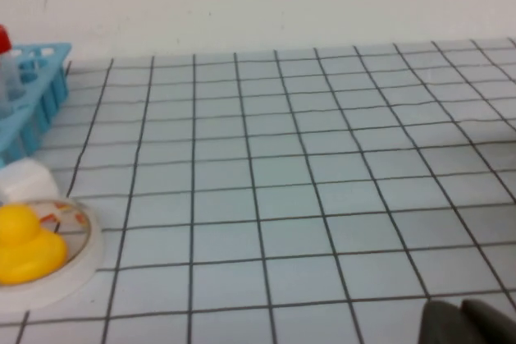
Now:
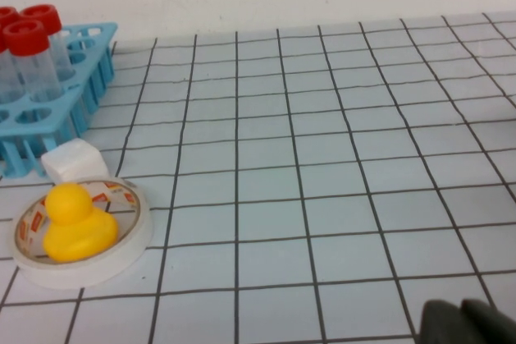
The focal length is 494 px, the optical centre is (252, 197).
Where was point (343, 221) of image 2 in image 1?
[298, 242]
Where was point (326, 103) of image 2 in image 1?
[282, 126]
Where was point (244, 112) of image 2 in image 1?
[201, 133]
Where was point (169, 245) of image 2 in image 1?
[121, 267]
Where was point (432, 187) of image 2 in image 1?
[384, 209]
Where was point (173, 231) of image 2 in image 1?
[125, 252]
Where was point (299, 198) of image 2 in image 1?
[255, 219]
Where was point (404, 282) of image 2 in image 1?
[358, 305]
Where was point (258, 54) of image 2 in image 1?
[216, 77]
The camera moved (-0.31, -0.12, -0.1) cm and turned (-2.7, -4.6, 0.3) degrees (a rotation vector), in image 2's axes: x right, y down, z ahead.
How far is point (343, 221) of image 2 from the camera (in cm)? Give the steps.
Match in image 1: (298, 242)
Lens distortion: small
With the camera's turn undone = (298, 242) rotated by (2.7, 4.6, -0.3) degrees = (338, 219)
Shift in x = 338 - 343 = -5 px, too small to triangulate
Estimated depth ≈ 31.6 cm
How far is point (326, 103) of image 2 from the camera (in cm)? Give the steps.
Match in image 1: (282, 126)
Lens distortion: small
With the camera's turn undone = (282, 126) rotated by (2.7, 4.6, -0.3) degrees = (322, 101)
Shift in x = 322 - 326 = -4 px, too small to triangulate
Estimated depth ≈ 41.9 cm
